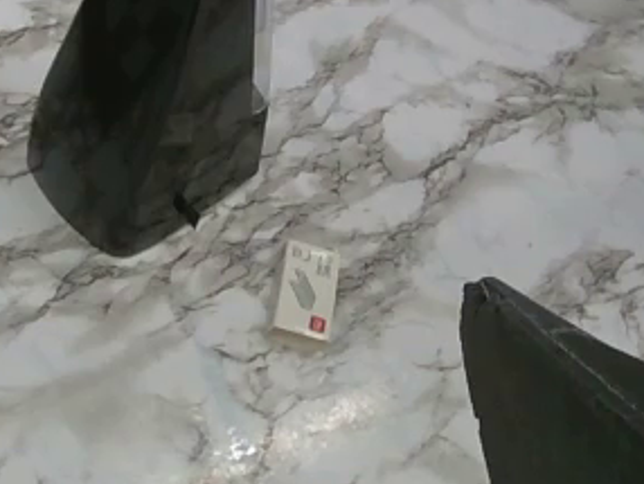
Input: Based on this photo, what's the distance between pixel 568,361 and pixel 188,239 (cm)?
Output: Best guess: 38.7 centimeters.
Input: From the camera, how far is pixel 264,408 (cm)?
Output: 44.8 centimeters, roughly.
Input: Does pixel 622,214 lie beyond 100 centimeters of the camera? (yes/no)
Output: no
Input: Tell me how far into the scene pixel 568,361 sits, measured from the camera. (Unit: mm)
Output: It's roughly 107 millimeters from the lens.
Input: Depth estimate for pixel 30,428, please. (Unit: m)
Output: Looks like 0.404 meters.
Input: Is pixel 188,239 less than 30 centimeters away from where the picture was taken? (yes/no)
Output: no
